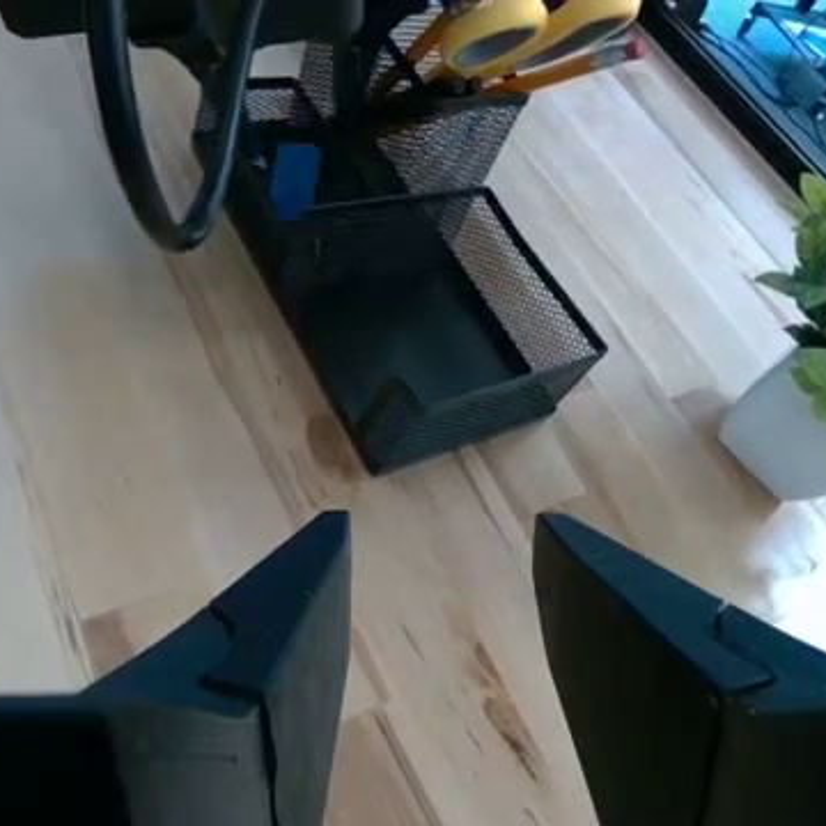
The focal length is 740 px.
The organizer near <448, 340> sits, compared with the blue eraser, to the right in the photo.
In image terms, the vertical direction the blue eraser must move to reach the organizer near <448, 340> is down.
